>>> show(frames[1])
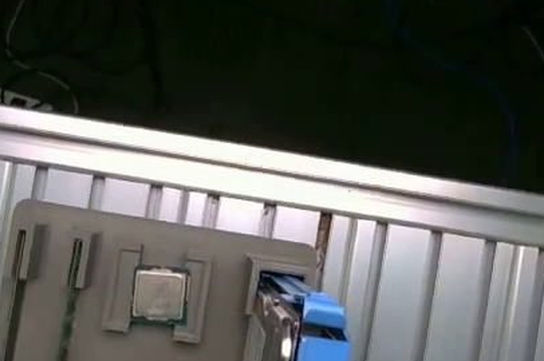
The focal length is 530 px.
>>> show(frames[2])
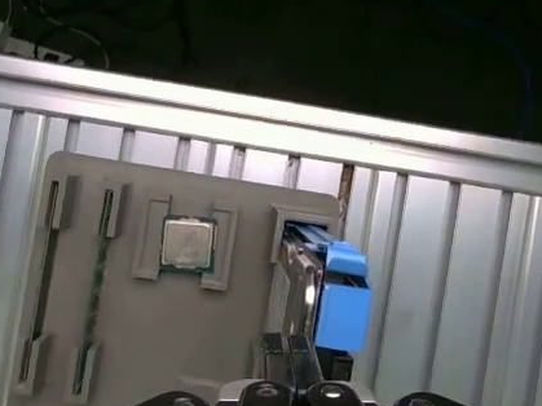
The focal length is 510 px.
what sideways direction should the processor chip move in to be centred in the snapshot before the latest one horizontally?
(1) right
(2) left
1
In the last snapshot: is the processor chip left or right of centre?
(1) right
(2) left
2
